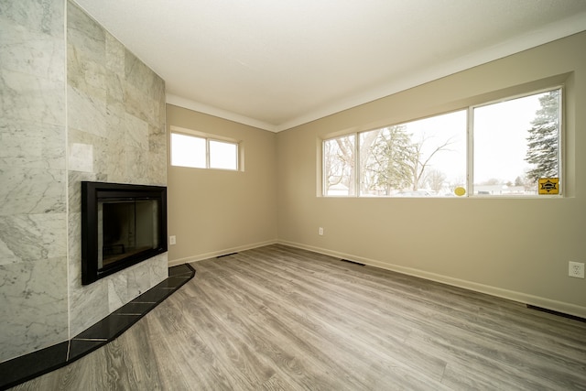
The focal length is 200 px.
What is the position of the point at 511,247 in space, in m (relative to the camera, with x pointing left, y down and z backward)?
(-2.16, 0.52, -2.01)

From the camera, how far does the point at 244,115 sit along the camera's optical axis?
151 inches

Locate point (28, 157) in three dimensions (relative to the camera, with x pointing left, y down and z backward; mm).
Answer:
(1749, -249, -1344)

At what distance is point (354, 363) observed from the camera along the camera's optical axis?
1261 millimetres

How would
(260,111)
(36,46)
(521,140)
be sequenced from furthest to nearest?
(260,111)
(521,140)
(36,46)

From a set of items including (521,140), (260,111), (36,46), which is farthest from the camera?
(260,111)

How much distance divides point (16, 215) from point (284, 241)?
11.6ft

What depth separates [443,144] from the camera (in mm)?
2545

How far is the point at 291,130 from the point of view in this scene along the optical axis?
13.6 ft

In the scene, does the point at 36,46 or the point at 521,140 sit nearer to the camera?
the point at 36,46

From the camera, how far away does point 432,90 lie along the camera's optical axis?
2.43 meters

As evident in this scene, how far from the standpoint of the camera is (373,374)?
1174 mm

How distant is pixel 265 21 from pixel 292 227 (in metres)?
3.26

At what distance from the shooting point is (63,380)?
115 centimetres

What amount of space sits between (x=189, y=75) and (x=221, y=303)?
104 inches

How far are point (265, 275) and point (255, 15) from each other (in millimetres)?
2724

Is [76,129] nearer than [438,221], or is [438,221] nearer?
[76,129]

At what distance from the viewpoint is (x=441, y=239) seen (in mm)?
2412

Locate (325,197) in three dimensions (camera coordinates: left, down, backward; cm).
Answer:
(-58, 3, -360)

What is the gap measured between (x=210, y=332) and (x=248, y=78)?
2.74 m

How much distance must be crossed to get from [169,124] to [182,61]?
1055mm

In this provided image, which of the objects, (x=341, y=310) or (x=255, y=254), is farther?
(x=255, y=254)

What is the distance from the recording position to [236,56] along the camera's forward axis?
216 centimetres
